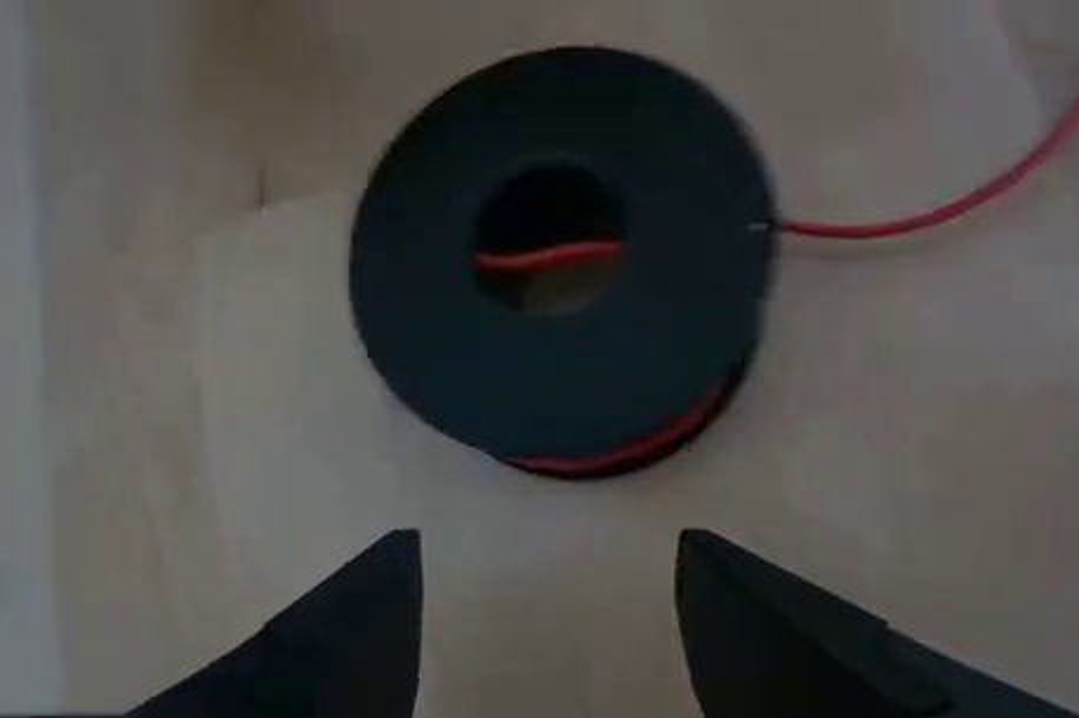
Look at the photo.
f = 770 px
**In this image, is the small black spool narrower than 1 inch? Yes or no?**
no

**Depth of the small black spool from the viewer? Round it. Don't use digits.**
five inches

